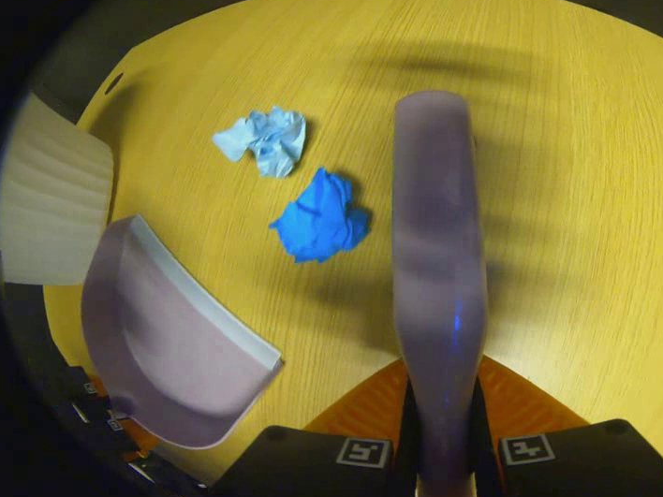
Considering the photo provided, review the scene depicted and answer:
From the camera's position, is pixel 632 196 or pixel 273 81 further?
pixel 273 81

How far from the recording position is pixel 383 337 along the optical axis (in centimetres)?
16.0

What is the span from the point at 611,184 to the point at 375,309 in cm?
16.9

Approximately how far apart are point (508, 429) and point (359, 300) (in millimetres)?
111

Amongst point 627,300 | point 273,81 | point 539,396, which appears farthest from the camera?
point 273,81

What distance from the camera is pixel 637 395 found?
9.3 centimetres

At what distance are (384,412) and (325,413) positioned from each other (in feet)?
0.069

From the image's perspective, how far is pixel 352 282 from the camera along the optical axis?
168 mm

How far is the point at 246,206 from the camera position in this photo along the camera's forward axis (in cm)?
19.6

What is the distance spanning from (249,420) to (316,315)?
122 millimetres

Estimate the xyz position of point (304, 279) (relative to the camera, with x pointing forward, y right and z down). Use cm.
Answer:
(17.7, -1.6, 2.0)

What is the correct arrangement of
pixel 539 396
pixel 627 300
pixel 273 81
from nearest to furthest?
1. pixel 539 396
2. pixel 627 300
3. pixel 273 81

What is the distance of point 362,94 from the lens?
0.577ft

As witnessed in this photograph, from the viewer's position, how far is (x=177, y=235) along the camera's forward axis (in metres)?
0.220

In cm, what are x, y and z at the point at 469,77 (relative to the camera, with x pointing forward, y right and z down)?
(15.3, 8.1, -13.1)

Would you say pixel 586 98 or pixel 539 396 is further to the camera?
pixel 586 98

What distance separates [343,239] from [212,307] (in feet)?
0.402

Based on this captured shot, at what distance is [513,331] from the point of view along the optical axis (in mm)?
134

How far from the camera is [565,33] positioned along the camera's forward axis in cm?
12.6

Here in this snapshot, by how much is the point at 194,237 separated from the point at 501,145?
0.725 feet

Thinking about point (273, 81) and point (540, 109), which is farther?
point (273, 81)

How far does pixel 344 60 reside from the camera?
0.185 m

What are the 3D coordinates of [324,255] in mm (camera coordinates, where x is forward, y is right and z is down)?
(153, -4, 4)
